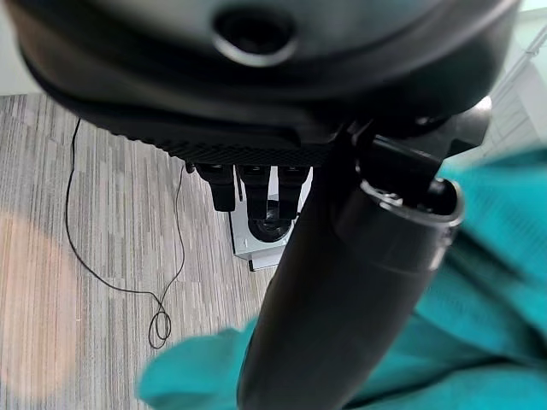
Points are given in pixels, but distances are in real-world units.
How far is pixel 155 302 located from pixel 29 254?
535 mm

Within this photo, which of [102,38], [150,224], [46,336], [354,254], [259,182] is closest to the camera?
[102,38]

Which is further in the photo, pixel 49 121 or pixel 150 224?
pixel 150 224

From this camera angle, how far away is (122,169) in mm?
1172

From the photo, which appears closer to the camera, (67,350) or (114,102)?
(114,102)

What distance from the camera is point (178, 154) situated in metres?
0.082

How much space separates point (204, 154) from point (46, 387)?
1.001 meters

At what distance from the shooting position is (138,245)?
3.777 ft

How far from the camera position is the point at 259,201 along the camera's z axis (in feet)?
0.489

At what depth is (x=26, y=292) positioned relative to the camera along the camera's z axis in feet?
2.328

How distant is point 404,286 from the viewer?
6.6 centimetres

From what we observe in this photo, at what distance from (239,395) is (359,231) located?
0.093 m

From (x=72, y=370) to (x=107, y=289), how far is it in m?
0.262

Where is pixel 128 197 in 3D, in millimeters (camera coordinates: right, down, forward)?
(-699, -75, 1163)

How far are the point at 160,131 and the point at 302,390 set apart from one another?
9.2cm

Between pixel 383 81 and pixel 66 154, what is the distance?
119.4 cm

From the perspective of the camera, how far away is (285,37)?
4.4 cm

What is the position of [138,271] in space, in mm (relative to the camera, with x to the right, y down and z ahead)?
(-630, 243, 1115)

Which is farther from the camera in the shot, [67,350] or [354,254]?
[67,350]

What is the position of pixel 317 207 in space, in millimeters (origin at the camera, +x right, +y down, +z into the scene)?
(9, -2, 71)

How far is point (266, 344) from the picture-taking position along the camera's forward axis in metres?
0.090

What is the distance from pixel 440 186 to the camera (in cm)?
6.4

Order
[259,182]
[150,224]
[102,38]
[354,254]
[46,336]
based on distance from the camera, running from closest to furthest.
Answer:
1. [102,38]
2. [354,254]
3. [259,182]
4. [46,336]
5. [150,224]
